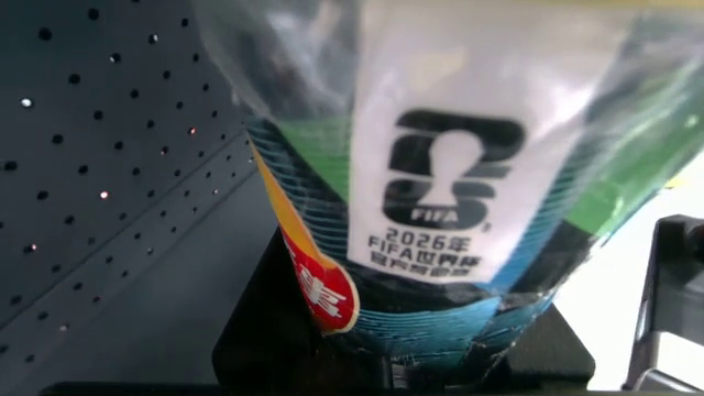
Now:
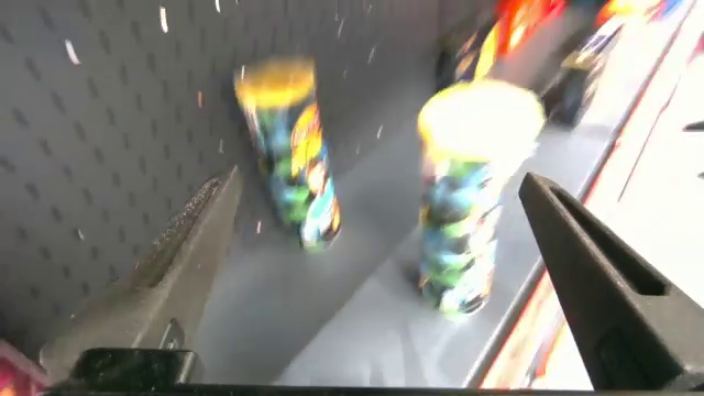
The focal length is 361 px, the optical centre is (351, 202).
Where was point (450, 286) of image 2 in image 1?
[480, 299]
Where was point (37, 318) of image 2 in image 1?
out of view
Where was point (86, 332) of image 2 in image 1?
on the gripper
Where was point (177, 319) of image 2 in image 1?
on the gripper
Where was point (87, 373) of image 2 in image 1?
on the gripper
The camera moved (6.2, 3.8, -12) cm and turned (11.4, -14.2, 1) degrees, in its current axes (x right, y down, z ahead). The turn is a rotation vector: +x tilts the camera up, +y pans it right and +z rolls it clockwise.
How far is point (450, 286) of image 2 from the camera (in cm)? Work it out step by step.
Match in image 1: (480, 299)
Lens distortion: small
With the camera's turn undone = (480, 299) rotated by (-11.4, 14.2, -1) degrees = (614, 399)
Shift in x = 614 - 450 = 164 px
Pixels from centre = 614 - 351 = 263 px
Depth = (focal length * move right - pixels from centre * move ahead) / shift = (361 * 6.2 - 263 * (-12)) / 164 = (2238.2 - (-3156)) / 164 = 5394.2 / 164 = 32.9 cm
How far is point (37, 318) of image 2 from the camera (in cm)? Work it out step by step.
Match in image 1: out of view, so can't triangulate
Depth: about 29.9 cm
